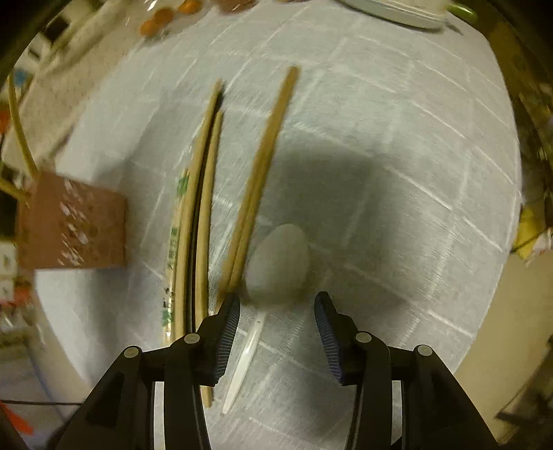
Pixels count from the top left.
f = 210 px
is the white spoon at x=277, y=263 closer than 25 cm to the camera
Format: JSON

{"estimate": true}

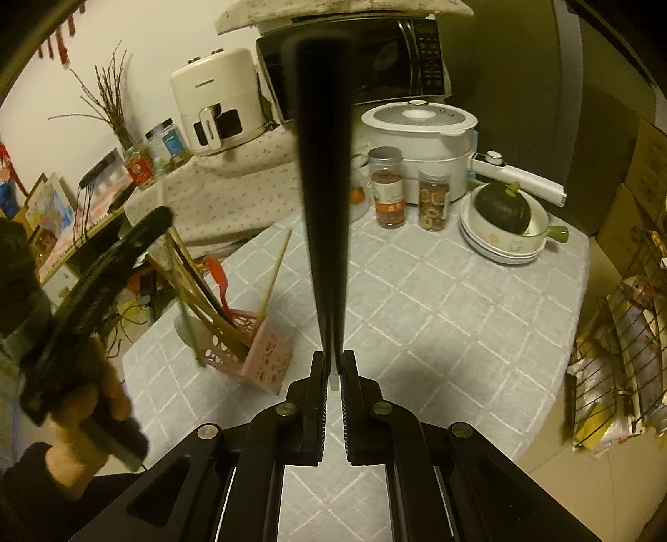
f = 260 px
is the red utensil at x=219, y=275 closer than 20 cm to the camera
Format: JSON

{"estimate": false}

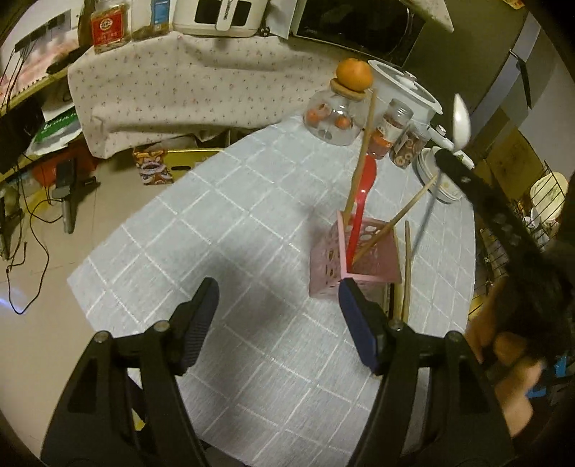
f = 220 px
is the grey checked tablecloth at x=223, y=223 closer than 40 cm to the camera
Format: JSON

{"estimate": true}

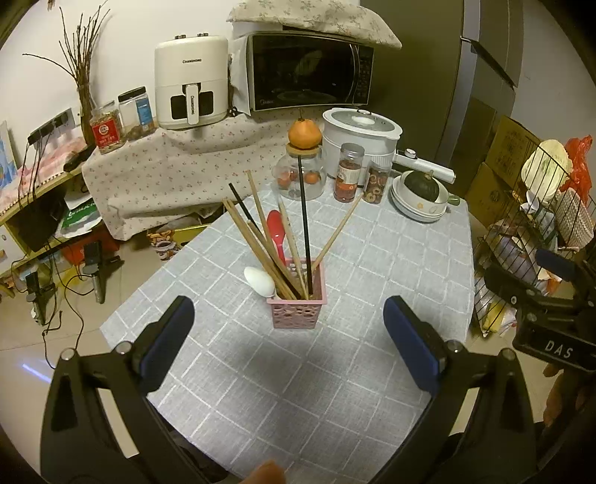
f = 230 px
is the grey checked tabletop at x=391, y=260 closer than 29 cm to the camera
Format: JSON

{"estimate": false}

